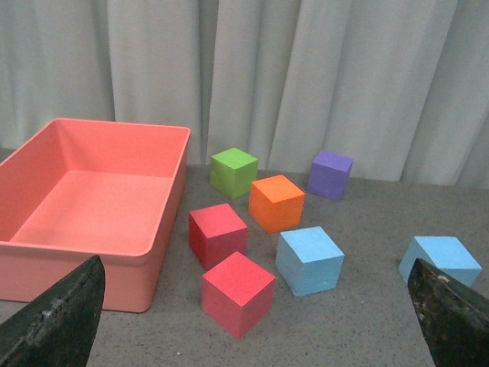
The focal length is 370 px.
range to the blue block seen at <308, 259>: 431 millimetres
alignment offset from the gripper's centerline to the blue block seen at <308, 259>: 95 millimetres right; 206 millimetres down
